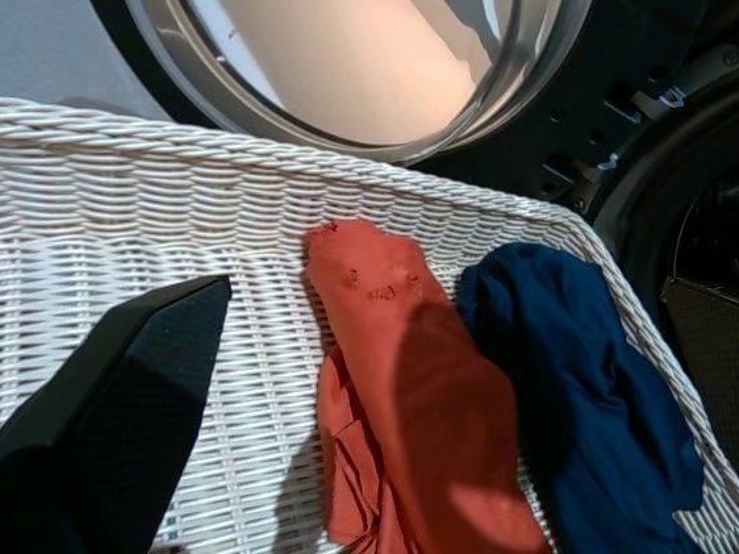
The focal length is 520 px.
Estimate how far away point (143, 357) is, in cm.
7.6
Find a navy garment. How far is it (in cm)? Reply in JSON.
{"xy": [608, 442], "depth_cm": 30.4}
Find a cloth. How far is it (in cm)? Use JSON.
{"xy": [417, 415], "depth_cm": 24.6}
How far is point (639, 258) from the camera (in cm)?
41.9
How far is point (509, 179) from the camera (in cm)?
40.3
